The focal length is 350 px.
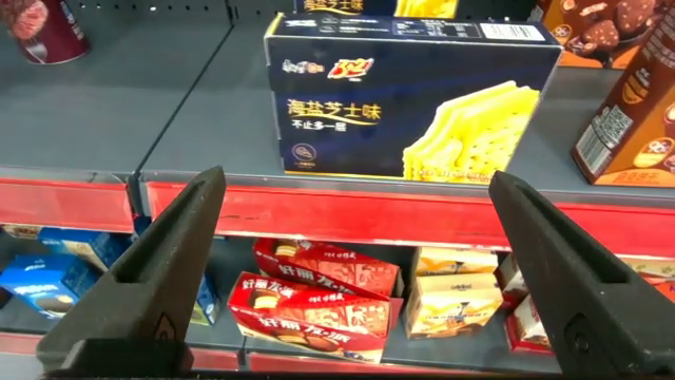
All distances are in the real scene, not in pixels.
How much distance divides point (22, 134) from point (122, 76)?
0.104m

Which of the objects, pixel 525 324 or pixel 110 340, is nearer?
pixel 110 340

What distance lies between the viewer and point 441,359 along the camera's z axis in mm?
534

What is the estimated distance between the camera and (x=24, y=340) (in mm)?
579

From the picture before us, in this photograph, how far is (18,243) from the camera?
62.1 centimetres

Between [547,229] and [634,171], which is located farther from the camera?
[634,171]

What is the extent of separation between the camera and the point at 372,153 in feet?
0.753

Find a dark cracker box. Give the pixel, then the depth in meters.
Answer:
(410, 95), 0.198 meters

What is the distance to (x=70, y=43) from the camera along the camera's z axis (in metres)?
0.368

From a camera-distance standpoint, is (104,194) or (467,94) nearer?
(467,94)

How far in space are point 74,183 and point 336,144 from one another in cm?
19.8

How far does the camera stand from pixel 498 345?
0.545 metres

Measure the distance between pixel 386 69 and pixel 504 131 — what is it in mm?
84

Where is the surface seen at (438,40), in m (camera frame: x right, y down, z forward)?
(0.053, -0.076, 0.177)

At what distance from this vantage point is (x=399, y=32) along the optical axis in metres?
0.183

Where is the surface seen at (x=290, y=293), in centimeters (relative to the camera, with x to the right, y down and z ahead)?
(-6.4, 15.1, 49.7)

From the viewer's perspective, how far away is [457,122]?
208mm

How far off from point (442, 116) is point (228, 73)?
240 mm
